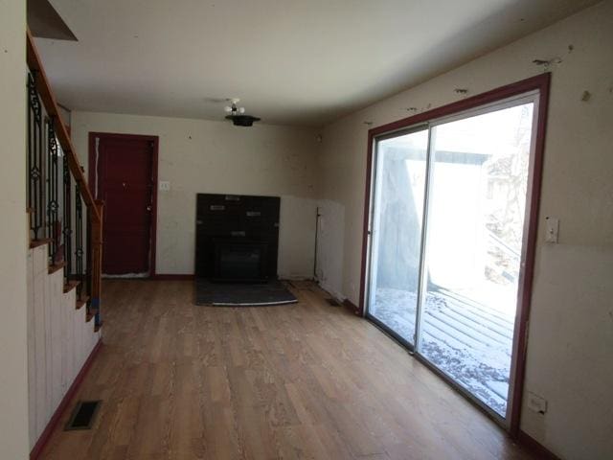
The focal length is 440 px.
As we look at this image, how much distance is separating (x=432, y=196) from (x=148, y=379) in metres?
2.59

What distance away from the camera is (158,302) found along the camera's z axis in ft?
16.9

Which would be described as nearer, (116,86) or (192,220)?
(116,86)

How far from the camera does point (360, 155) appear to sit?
16.6 feet

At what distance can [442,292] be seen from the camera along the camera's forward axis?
12.0 ft

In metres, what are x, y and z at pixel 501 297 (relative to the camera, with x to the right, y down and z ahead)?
(1.30, 0.45, 2.94)

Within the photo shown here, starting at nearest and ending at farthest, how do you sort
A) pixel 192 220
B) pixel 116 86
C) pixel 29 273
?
pixel 29 273, pixel 116 86, pixel 192 220

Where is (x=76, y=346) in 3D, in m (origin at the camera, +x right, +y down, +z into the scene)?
(-1.53, 0.77, 2.93)

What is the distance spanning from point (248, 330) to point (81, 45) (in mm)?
2762

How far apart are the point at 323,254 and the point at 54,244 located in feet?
13.9

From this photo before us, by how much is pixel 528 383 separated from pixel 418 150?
2.18m

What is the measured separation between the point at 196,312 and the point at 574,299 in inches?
144

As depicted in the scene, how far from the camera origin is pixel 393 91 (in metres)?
4.10

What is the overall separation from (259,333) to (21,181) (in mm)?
3388

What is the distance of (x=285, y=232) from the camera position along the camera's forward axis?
6730mm

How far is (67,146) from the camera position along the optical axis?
272 centimetres

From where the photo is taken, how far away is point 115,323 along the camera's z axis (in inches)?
170

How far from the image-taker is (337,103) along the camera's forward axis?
15.7ft

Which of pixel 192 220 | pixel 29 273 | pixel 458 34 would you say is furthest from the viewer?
pixel 192 220

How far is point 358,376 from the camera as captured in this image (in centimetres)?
332

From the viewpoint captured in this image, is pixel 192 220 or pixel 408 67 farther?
pixel 192 220

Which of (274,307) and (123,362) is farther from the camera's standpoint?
(274,307)

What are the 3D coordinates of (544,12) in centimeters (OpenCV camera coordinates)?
(121, -110, 223)
